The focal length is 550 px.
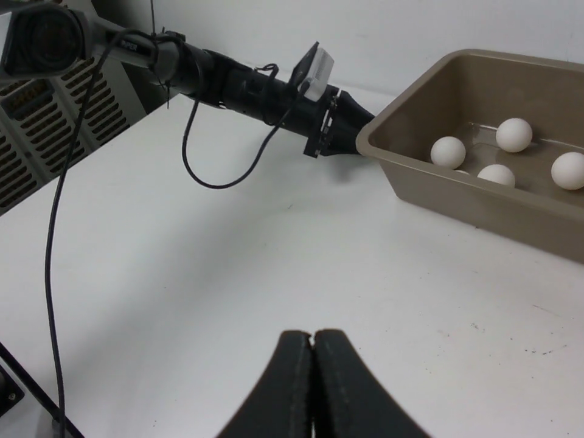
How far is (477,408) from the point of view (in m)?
0.46

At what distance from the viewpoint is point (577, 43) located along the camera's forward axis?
0.61m

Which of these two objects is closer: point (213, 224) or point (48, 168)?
point (213, 224)

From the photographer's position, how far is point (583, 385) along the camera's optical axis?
0.45 metres

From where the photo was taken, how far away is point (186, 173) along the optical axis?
0.82 meters

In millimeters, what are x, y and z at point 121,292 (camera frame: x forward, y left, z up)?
(661, 204, -89)

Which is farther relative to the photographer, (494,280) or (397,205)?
(397,205)

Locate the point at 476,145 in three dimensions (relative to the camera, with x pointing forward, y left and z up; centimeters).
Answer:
(69.8, -23.3, 9.2)

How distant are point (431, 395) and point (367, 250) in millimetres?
186

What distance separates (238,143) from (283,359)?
759mm

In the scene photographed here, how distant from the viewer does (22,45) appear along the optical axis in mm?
466

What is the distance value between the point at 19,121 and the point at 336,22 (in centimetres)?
59.0

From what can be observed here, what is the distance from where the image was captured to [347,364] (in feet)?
0.32

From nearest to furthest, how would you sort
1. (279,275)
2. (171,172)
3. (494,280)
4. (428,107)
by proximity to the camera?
(494,280) < (279,275) < (428,107) < (171,172)

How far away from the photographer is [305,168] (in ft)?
2.47

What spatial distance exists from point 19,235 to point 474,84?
65.4 cm

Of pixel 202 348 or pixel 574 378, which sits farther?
pixel 202 348

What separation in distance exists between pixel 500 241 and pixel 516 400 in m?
0.18

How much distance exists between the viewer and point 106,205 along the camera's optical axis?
80.2 cm

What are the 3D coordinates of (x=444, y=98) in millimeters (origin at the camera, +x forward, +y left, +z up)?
(697, -192, 152)

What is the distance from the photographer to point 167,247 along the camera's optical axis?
0.70 metres

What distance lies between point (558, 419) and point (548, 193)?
26.4cm

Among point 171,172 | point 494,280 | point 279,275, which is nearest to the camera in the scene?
point 494,280
